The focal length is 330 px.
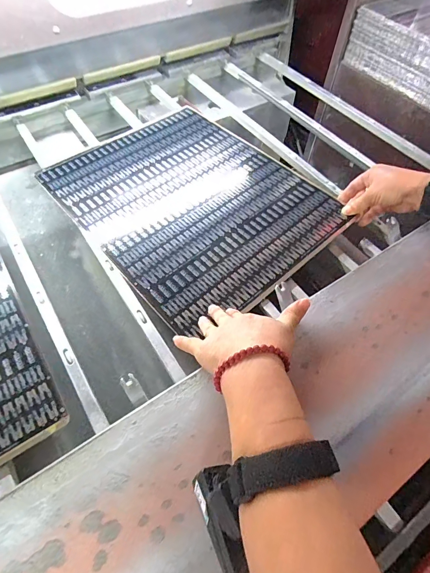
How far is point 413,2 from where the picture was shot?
781 millimetres

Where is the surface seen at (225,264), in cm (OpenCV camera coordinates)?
(1.5, -3.2, 48.1)

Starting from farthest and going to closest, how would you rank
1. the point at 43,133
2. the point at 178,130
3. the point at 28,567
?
the point at 43,133 > the point at 178,130 > the point at 28,567

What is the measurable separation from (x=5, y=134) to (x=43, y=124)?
8.2 cm

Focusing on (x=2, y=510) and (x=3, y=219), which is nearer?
(x=2, y=510)

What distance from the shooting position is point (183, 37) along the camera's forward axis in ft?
2.781

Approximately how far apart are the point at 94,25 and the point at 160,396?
636 millimetres

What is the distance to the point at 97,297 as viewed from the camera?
58.8cm

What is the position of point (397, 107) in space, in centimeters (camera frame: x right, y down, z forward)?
(41.7, -41.0, 76.7)

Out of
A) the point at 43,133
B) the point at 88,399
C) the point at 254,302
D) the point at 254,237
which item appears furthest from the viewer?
the point at 43,133

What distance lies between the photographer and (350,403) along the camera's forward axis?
326mm

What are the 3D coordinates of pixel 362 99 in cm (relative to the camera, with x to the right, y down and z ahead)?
(36.3, -46.2, 82.5)

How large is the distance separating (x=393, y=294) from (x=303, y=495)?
11.12 inches

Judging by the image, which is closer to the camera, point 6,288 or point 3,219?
point 6,288

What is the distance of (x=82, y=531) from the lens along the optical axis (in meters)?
0.267

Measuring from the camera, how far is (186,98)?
2.858ft

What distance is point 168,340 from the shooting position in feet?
1.382

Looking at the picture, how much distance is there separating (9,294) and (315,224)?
0.449 metres

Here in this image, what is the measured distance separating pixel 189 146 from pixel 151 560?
0.610 meters

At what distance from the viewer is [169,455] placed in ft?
0.979

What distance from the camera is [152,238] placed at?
1.661ft

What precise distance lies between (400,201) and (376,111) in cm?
46.7

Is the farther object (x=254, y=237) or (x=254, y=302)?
(x=254, y=237)
